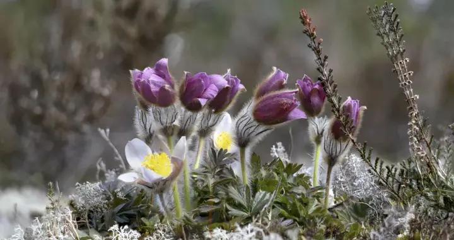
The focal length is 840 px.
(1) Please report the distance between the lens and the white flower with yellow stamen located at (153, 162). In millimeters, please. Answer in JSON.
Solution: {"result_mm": 565}
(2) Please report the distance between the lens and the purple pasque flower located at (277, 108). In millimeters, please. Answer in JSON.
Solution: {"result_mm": 567}
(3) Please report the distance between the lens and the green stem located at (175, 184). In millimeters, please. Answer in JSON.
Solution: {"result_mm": 558}
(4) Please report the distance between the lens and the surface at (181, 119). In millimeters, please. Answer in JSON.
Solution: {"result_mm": 579}
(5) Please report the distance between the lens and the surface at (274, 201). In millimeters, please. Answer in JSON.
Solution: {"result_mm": 577}
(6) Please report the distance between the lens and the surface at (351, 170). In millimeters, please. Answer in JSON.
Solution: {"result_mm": 647}
